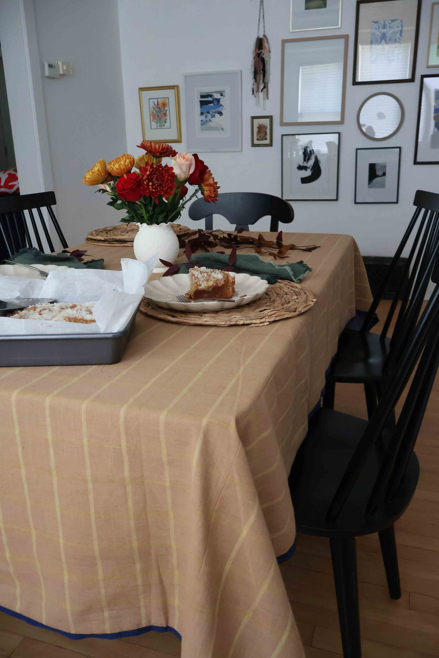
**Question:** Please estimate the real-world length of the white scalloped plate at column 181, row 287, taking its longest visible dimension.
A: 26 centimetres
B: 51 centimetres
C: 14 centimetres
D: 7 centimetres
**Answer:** A

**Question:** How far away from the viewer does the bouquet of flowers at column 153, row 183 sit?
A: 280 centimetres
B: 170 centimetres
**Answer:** B

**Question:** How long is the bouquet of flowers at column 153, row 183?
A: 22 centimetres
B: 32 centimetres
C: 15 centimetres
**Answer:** B

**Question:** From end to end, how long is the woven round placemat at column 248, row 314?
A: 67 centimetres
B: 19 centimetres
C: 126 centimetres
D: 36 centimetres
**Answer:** D

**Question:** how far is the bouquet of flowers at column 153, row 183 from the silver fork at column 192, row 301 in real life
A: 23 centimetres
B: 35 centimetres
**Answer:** B

